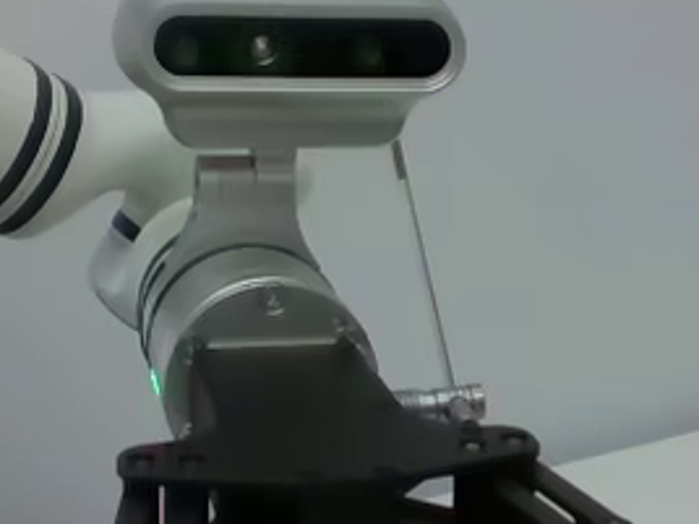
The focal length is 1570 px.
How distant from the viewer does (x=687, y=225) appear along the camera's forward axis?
0.85 meters

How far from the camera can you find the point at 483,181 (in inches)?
32.83

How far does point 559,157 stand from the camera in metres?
0.84

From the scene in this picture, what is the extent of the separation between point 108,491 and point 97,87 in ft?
0.70

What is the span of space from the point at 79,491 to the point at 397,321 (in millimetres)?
190

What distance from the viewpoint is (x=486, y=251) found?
2.752 ft

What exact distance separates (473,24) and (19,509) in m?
0.35

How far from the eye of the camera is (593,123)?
835 mm

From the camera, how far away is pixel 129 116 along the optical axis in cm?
56.9

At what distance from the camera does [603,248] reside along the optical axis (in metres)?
0.84

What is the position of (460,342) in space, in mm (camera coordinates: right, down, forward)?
(59, 43, 844)

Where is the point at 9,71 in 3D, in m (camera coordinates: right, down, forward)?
(-0.115, -0.064, 0.537)

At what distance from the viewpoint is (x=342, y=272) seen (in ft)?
2.73

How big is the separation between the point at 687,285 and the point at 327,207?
20.0 centimetres

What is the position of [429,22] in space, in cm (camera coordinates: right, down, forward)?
(2.3, -6.8, 44.8)

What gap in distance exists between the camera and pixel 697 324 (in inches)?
33.55

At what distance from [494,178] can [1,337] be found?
0.27 meters

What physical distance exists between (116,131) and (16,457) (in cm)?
32.3
